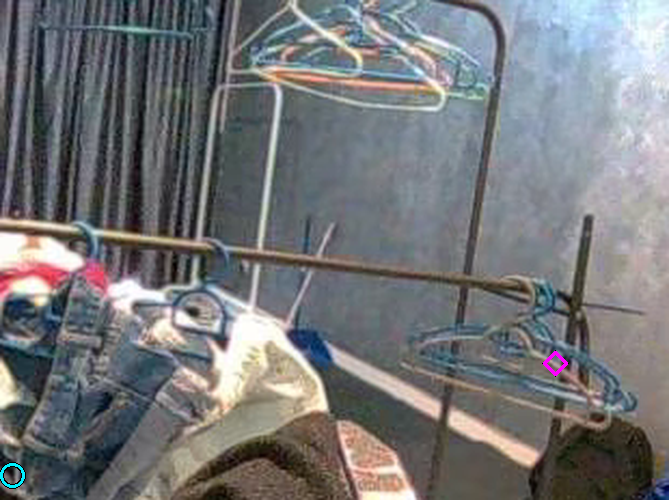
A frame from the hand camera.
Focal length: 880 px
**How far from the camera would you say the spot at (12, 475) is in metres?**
0.960 m

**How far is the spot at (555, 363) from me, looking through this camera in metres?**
1.325 m

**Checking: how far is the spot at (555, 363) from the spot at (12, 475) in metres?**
0.793 m

